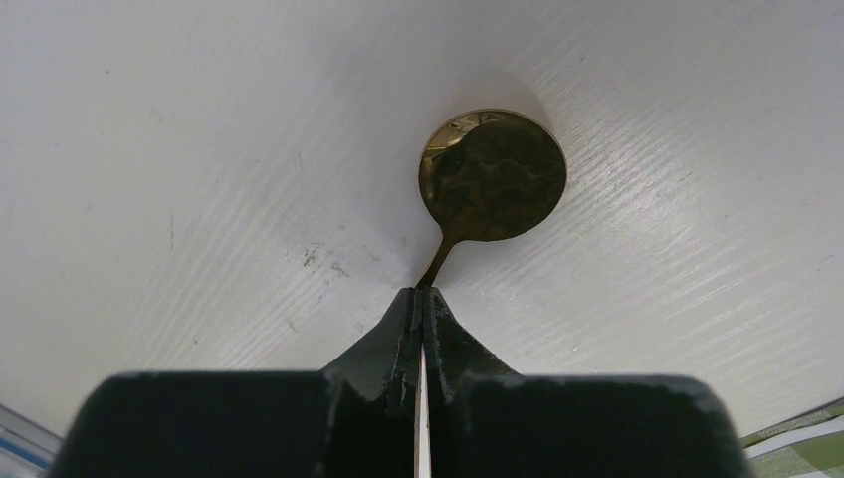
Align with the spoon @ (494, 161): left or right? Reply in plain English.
For alignment with the spoon, the direction of travel is right.
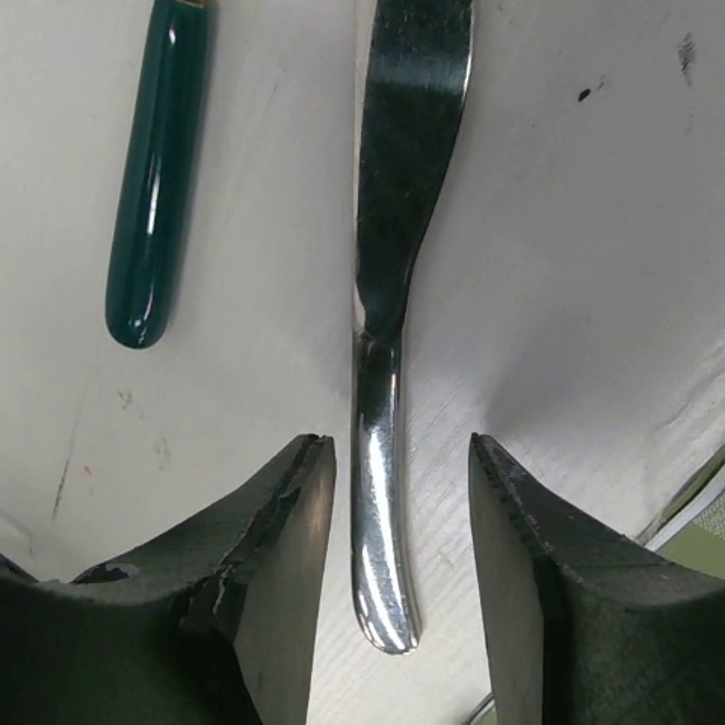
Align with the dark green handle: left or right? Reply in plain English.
For alignment with the dark green handle, the direction of travel is left.
